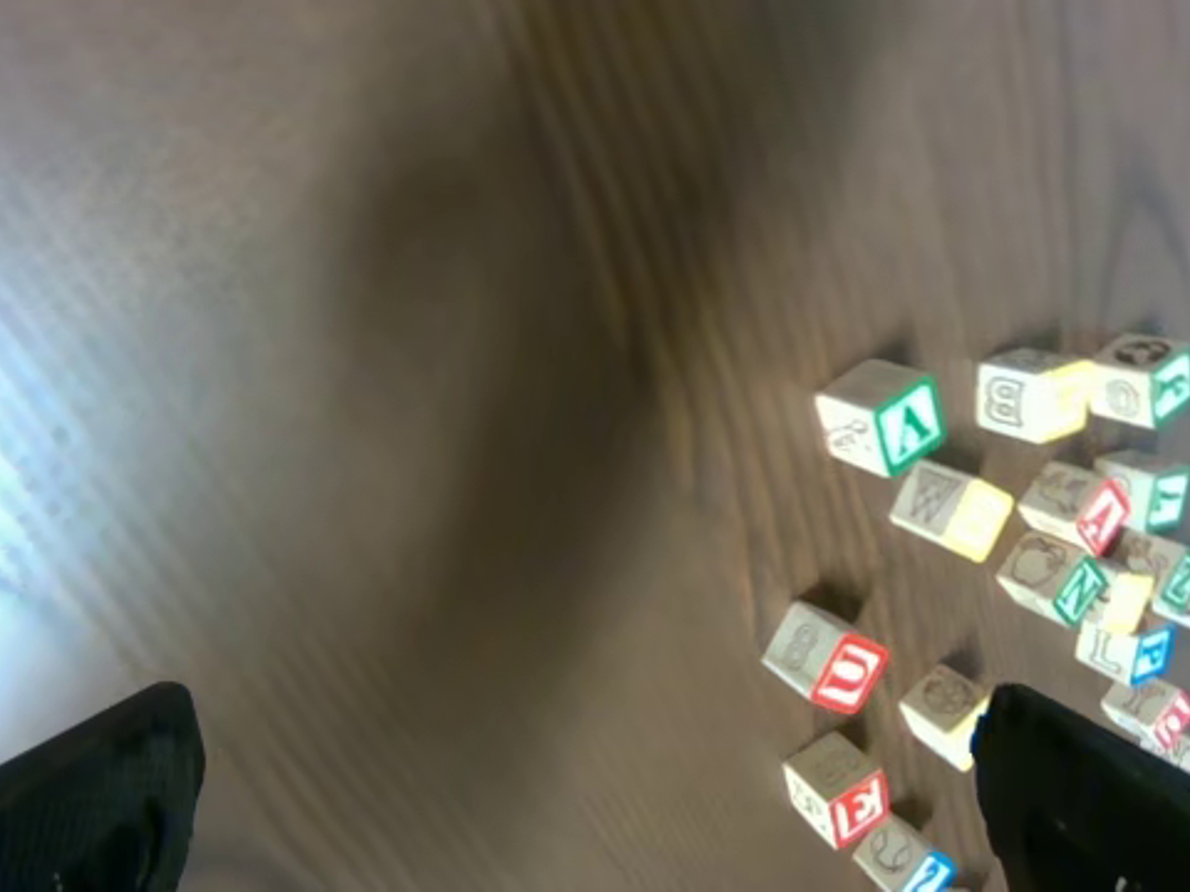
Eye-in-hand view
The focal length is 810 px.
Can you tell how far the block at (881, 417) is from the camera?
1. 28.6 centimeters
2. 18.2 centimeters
1
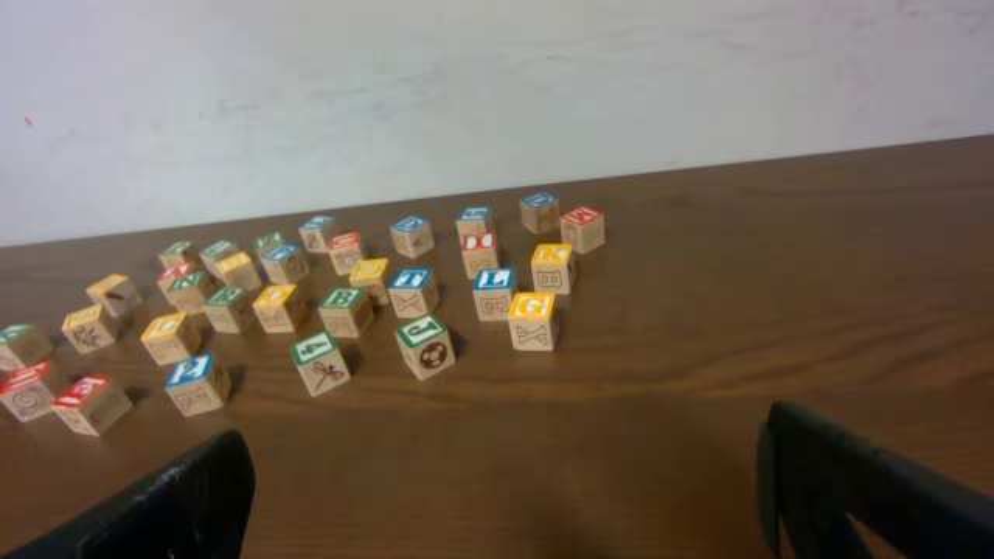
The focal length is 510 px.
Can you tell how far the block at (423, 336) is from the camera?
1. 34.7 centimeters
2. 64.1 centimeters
1
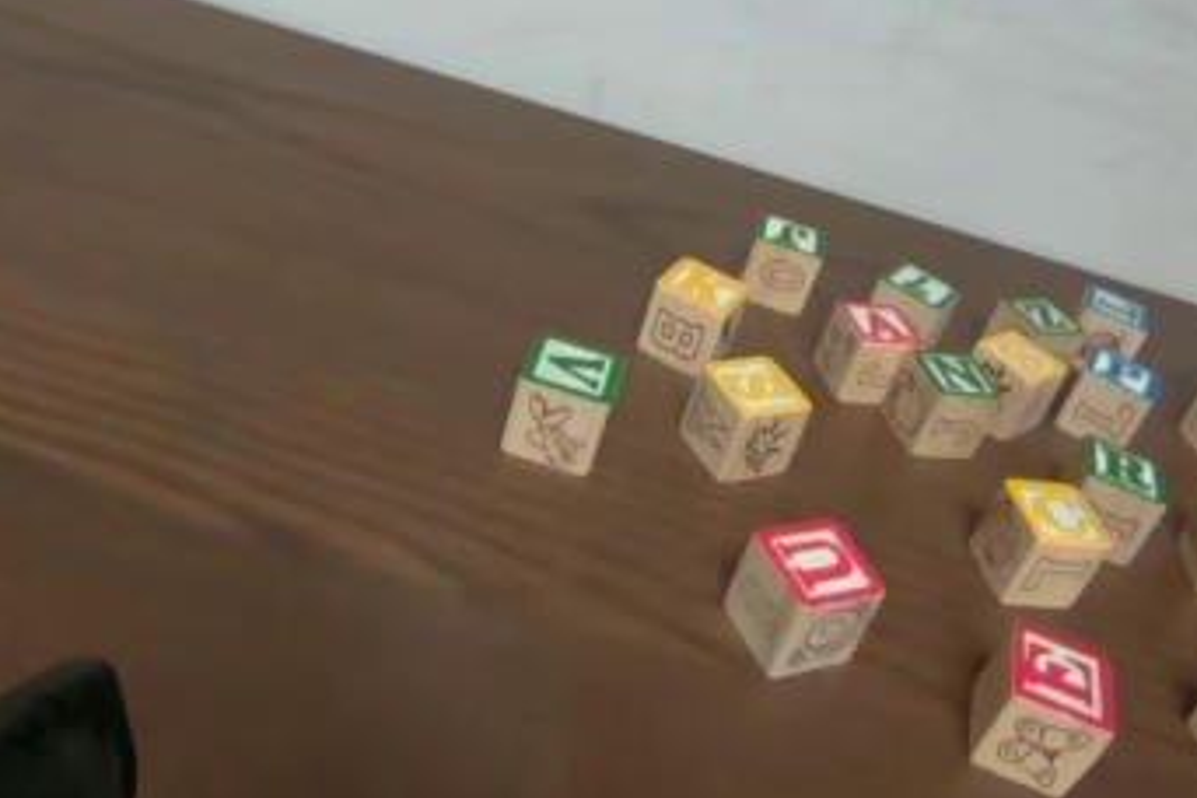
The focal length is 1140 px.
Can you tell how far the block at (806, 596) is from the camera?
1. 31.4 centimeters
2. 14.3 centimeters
1
